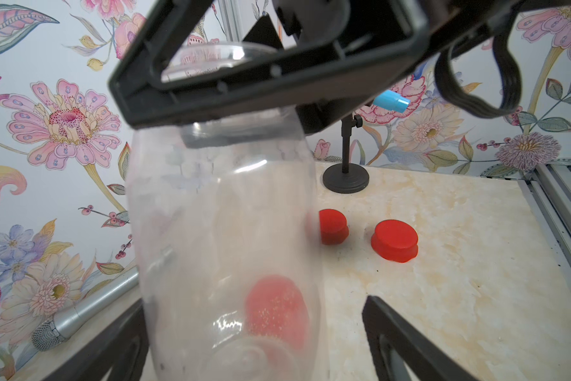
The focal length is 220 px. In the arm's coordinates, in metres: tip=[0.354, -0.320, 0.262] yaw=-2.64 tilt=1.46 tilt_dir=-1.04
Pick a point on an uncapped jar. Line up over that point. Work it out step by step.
Uncapped jar: at (221, 217)
Where the gripper would land: below the picture
Gap right in the picture: about -0.008 m
Gap up in the picture: about 0.013 m
Picture right, in the arm's axes = (cos(yaw), sin(yaw)) = (cos(-2.64), sin(-2.64)) = (-0.877, -0.481)
Picture up, in the arm's axes = (-sin(yaw), cos(yaw)) = (0.481, -0.877)
Move = gap right * picture right + gap up * picture up = -0.008 * (-0.877, -0.481) + 0.013 * (0.481, -0.877) = (0.013, -0.008) m
New position = tip + move = (0.354, -0.320) + (0.013, -0.008) = (0.367, -0.328) m
Length of the move = sqrt(0.013^2 + (-0.008)^2) = 0.015 m
Lined up before the move (within 0.02 m)? 0.015 < 0.02, so yes
